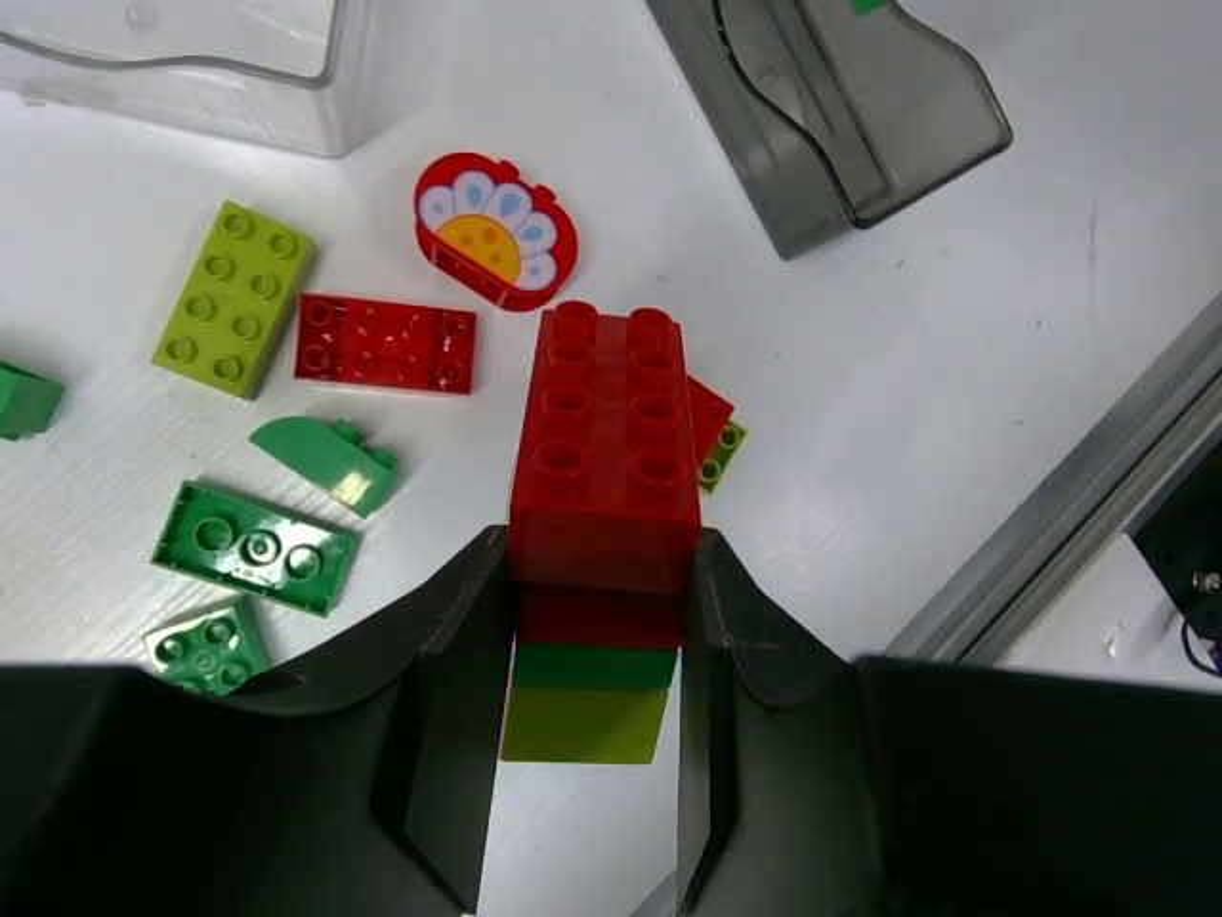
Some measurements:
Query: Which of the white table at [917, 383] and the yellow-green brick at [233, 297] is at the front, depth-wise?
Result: the yellow-green brick
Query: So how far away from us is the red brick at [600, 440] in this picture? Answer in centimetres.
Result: roughly 14cm
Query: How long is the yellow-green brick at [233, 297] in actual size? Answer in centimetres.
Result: roughly 6cm
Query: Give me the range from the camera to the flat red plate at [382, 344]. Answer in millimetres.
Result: roughly 275mm
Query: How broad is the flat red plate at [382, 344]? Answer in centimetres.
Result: roughly 3cm
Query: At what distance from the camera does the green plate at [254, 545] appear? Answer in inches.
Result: roughly 11in
